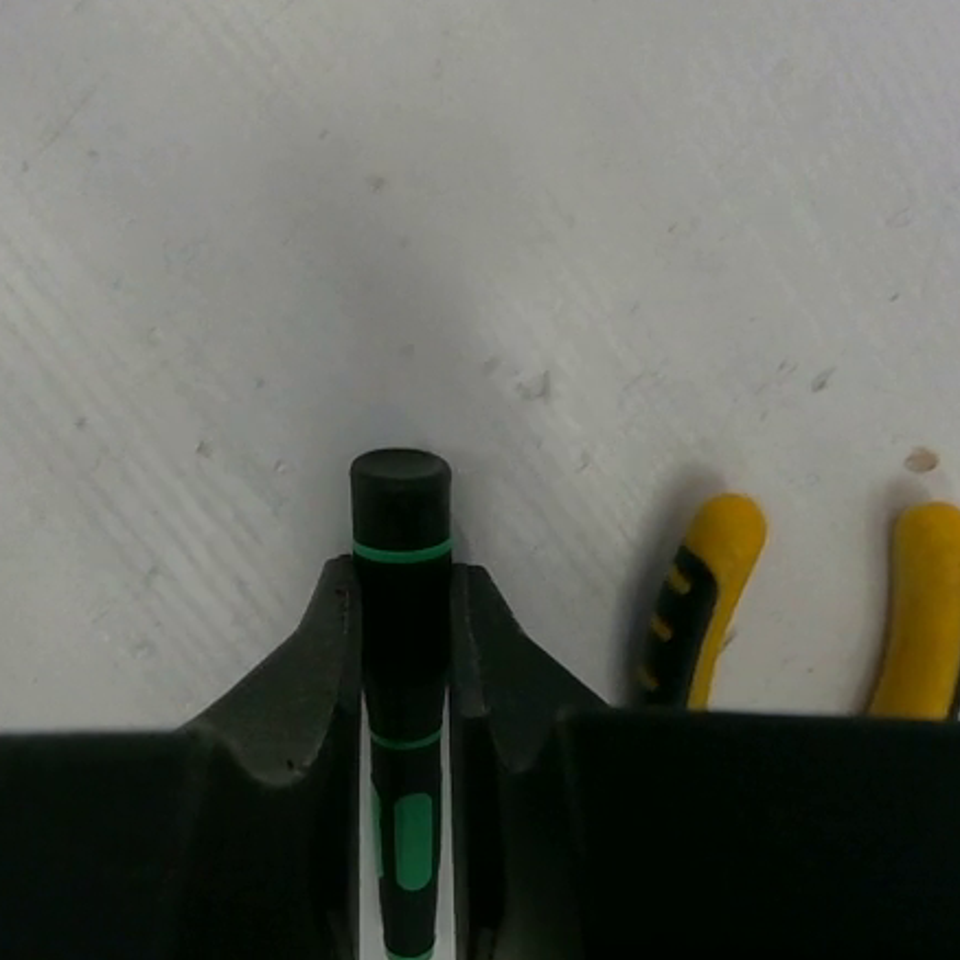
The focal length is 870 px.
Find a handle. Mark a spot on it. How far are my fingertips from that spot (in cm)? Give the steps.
Where the fingertips would meet: pixel (404, 582), depth ≈ 14.9 cm
Handle: pixel (724, 540), depth ≈ 13.9 cm
Forward = object depth - fingertip depth = 13.9 - 14.9 = -1.0 cm
Right of the fingertips ≈ 5.2 cm
Down from the fingertips ≈ -0.8 cm
Total distance = sqrt(forward^2 + right^2 + down^2) = sqrt((-1.0)^2 + 5.2^2 + (-0.8)^2) = 5.4 cm
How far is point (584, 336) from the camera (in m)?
0.143
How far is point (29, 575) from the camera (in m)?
0.149
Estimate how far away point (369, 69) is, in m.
0.133
